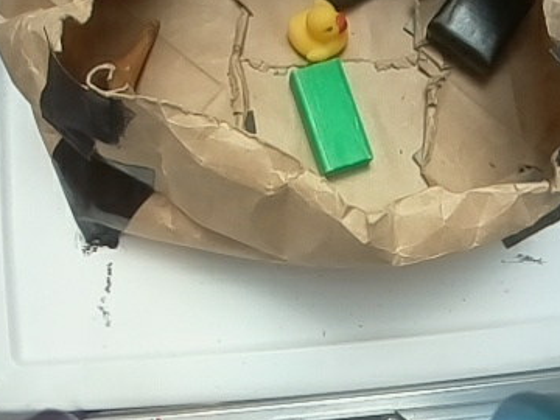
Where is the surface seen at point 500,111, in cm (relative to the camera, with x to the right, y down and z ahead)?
(12.8, -5.8, 30.2)

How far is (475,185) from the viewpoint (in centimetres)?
29.5

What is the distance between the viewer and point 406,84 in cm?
30.9

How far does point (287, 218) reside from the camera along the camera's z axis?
7.25 inches

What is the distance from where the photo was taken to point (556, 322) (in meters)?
0.28

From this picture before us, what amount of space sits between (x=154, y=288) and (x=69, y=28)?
15.2 centimetres

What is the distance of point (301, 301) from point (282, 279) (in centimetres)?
1.6

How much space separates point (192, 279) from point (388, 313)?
113 millimetres

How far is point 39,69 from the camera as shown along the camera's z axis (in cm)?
18.5

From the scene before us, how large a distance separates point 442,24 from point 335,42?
6.0 cm

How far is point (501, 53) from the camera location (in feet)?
0.94

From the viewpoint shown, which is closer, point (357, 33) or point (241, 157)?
point (241, 157)

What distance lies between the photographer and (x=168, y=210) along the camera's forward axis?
0.753 feet

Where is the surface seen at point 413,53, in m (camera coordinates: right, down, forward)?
(0.079, -0.093, 0.313)

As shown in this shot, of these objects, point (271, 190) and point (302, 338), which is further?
point (302, 338)

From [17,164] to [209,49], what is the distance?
0.438 feet

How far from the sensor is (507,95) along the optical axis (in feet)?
0.99

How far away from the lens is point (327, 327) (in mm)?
284

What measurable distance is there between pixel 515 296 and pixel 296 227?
6.56 inches

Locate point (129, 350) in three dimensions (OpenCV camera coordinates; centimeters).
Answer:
(-8.6, 7.9, 28.5)

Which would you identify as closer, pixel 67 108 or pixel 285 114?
pixel 67 108
